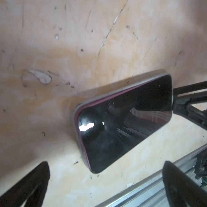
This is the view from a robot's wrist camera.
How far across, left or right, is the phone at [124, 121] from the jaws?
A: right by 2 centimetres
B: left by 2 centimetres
A: right by 2 centimetres

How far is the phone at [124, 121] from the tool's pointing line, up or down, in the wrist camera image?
up by 1 centimetre

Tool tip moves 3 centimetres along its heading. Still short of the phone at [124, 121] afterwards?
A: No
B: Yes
B: Yes

